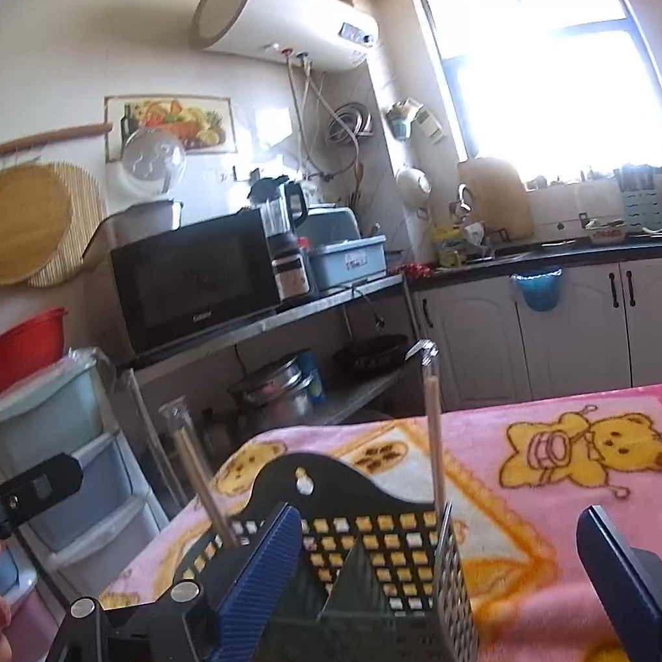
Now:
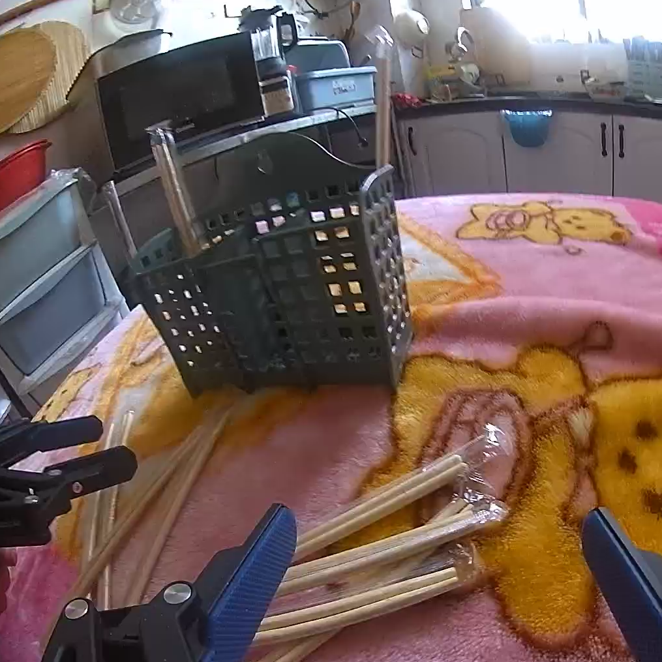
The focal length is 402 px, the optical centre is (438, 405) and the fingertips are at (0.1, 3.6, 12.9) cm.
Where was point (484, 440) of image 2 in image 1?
out of view
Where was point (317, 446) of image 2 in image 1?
out of view
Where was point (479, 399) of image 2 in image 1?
out of view
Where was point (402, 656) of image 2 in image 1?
out of view
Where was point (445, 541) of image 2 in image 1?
out of view
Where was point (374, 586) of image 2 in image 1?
out of view
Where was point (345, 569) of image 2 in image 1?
out of view
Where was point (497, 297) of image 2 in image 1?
[556, 584]
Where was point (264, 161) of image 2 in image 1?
[304, 483]
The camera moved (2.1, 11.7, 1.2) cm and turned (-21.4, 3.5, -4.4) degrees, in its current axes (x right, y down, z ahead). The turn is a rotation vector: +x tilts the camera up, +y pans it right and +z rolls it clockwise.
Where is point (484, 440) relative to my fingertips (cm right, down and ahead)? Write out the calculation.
In image 1: out of view, so can't triangulate
Depth by eye ≈ 19.7 cm
Right of the camera = (x - centre x) · depth / focal length = (484 - 438) · 19.7 / 402 = 2.3 cm
Down from the camera = (y - centre y) · depth / focal length = (440 - 405) · 19.7 / 402 = 1.7 cm
From the fingertips = (right, down, depth) - fingertips = (2.3, 1.7, 19.7) - (0.1, 3.6, 12.9) = (2.2, -1.9, 6.8) cm
Between the fingers? no
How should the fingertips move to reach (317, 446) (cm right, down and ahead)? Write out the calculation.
In image 1: out of view, so can't triangulate
Depth by eye ≈ 21.4 cm
Right of the camera ≈ -6.7 cm
Down from the camera ≈ 2.2 cm
From the fingertips = (right, down, depth) - fingertips = (-6.7, 2.2, 21.4) - (0.1, 3.6, 12.9) = (-6.8, -1.4, 8.5) cm
Between the fingers? no
